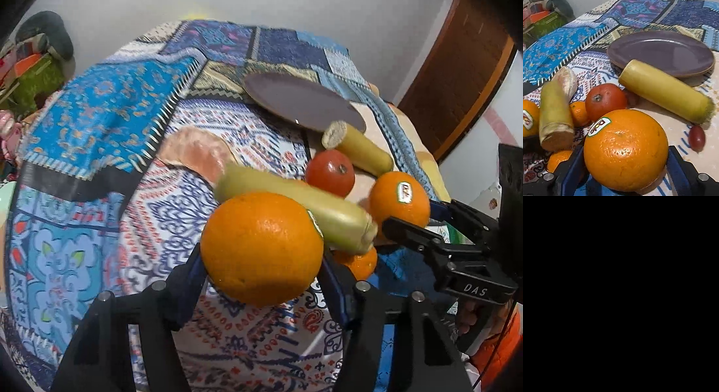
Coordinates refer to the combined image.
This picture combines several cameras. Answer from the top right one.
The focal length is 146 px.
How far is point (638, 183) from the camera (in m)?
0.09
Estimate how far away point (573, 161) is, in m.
0.09
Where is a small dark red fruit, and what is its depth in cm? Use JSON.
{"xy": [697, 135], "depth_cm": 13.4}
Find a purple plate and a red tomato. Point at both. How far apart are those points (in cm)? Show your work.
Purple plate: pixel (661, 52), depth: about 25.3 cm
Red tomato: pixel (605, 101), depth: about 14.7 cm
Difference across the image: about 13.7 cm
Depth difference = 25.3 - 14.7 = 10.6 cm
Straight-line distance = sqrt(difference across the image^2 + depth difference^2) = sqrt(13.7^2 + 10.6^2) = 17.3 cm
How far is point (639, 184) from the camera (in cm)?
8.6
